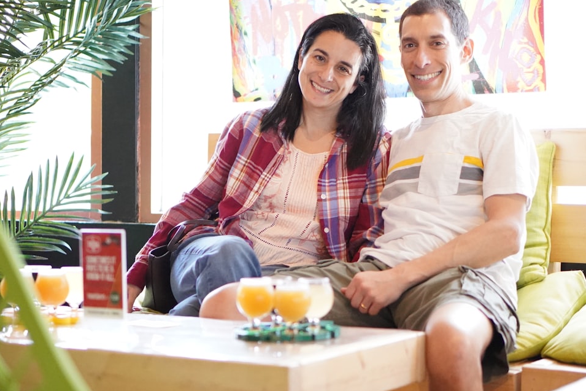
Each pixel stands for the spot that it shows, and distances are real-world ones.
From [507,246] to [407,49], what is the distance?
2.31 ft

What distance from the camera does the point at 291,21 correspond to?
10.6 feet

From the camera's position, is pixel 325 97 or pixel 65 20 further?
pixel 65 20

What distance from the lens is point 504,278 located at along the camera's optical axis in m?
2.00

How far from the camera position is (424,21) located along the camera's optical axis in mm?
2228

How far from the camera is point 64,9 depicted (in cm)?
281

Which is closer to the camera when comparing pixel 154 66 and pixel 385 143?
pixel 385 143

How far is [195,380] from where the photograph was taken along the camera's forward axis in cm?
133

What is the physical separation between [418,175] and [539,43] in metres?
0.95

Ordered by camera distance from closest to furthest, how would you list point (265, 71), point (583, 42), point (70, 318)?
point (70, 318) → point (583, 42) → point (265, 71)

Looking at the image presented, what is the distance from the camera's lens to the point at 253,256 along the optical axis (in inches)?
85.1

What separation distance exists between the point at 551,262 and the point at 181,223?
1224 millimetres

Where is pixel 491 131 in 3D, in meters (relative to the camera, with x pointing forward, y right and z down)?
(2.08, 0.55, -0.18)

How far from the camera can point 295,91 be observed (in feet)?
8.40

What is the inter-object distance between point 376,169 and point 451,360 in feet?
2.96

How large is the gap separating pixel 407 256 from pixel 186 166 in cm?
170

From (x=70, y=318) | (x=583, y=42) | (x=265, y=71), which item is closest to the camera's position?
(x=70, y=318)

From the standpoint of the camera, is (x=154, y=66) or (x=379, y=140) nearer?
(x=379, y=140)

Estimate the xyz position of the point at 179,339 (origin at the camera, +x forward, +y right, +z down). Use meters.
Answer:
(1.53, -0.23, 0.29)

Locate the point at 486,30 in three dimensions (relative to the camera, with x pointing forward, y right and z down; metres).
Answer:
(2.87, 0.73, -0.62)

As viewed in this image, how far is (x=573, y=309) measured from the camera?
2238mm

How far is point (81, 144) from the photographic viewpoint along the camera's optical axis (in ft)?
12.2

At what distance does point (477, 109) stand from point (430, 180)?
258 millimetres
